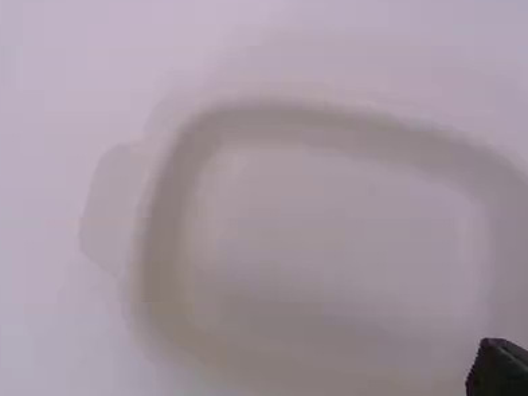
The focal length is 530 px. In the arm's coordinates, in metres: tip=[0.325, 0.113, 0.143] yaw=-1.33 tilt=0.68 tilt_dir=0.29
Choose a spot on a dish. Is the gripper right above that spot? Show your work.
Dish: at (324, 242)
Spot straight below the gripper: (237, 328)
Error right in the image: about 0.045 m
Error up in the image: about 0.042 m
Image right, in the arm's axes = (cos(yaw), sin(yaw)) = (cos(-1.33), sin(-1.33)) = (0.238, -0.971)
Image up, in the arm's axes = (-sin(yaw), cos(yaw)) = (0.971, 0.238)
Move = error right * image right + error up * image up = 0.045 * (0.238, -0.971) + 0.042 * (0.971, 0.238) = (0.051, -0.034) m
New position = tip + move = (0.325, 0.113) + (0.051, -0.034) = (0.376, 0.079) m
Distance to move = sqrt(0.051^2 + (-0.034)^2) = 0.061 m
Lined up (within 0.02 m)? 0.061 >= 0.02, so no
